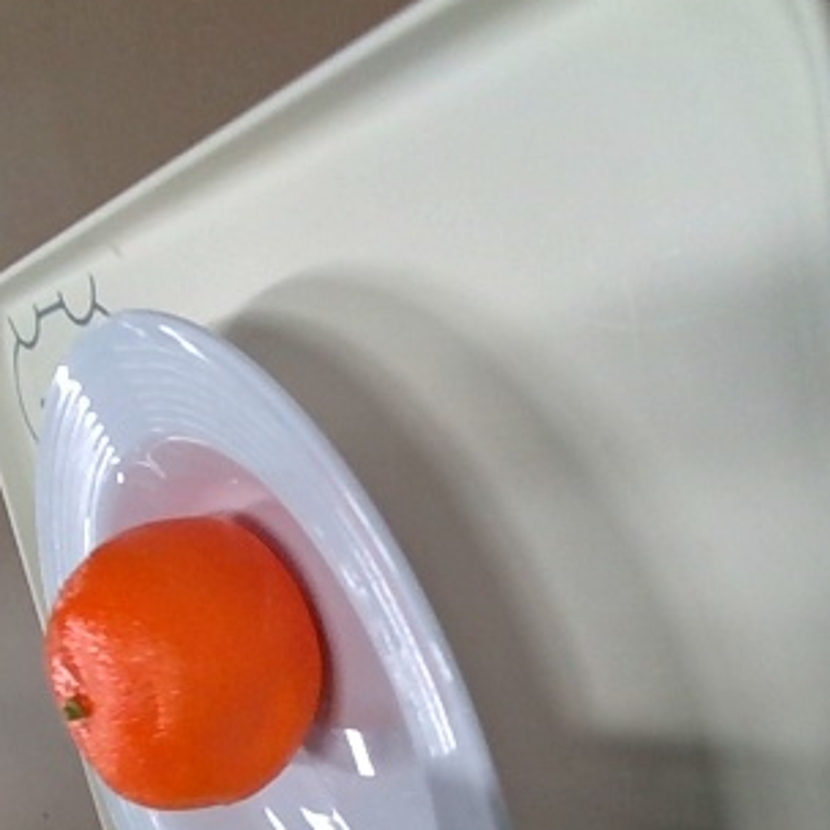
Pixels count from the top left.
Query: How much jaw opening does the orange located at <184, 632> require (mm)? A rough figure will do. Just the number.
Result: 64
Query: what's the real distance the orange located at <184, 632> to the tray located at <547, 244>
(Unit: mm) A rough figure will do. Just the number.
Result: 121
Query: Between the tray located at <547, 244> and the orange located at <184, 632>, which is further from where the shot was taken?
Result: orange
